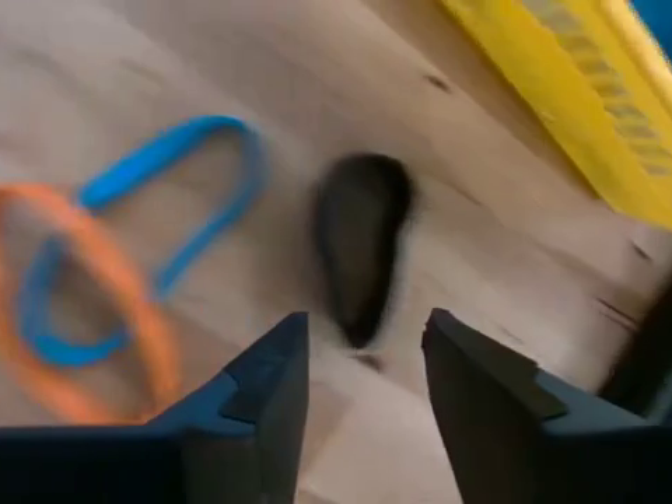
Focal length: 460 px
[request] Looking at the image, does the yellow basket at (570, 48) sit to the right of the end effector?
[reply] Yes
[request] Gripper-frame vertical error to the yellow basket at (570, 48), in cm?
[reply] You'd move 6.3 centimeters up.
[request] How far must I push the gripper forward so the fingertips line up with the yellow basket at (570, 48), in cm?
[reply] The yellow basket at (570, 48) is 2.0 centimeters ahead.
